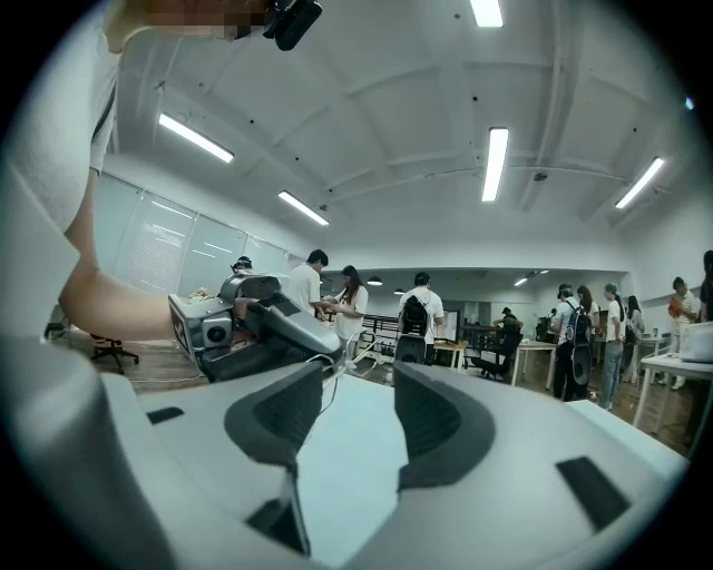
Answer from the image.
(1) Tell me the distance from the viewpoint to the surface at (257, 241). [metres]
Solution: 3.75
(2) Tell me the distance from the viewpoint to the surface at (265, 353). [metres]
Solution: 0.16
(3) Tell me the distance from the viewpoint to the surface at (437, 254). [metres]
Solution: 3.35
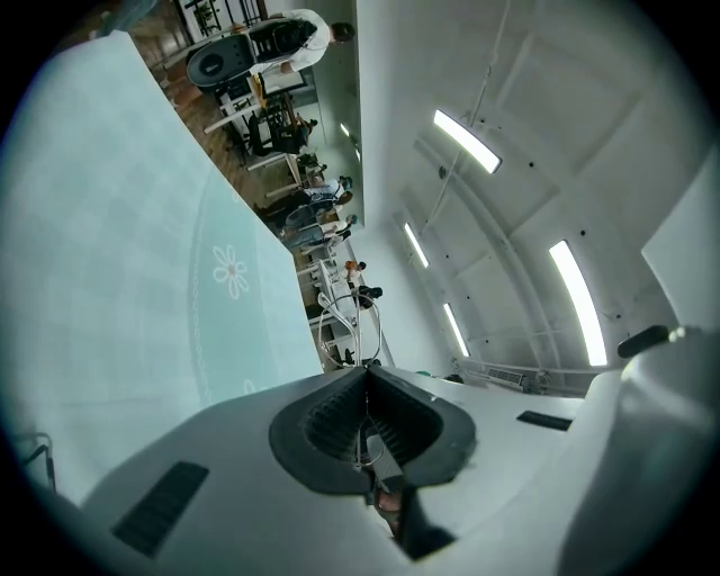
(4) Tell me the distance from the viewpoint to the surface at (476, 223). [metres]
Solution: 2.46
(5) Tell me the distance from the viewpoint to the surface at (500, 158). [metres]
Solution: 1.16
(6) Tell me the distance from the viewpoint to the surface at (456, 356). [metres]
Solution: 3.71
